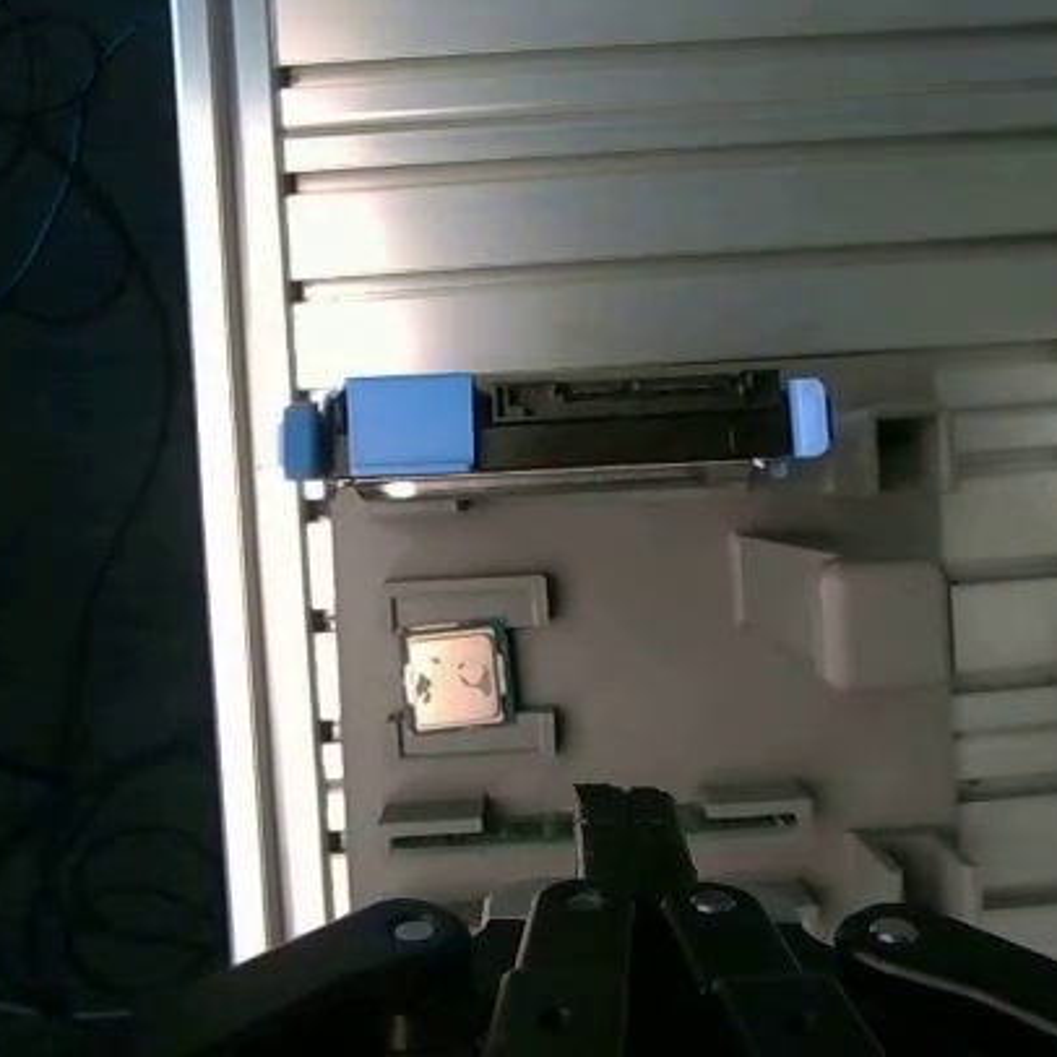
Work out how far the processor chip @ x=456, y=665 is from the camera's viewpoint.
35.0 cm.

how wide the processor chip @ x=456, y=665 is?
3.4 cm.

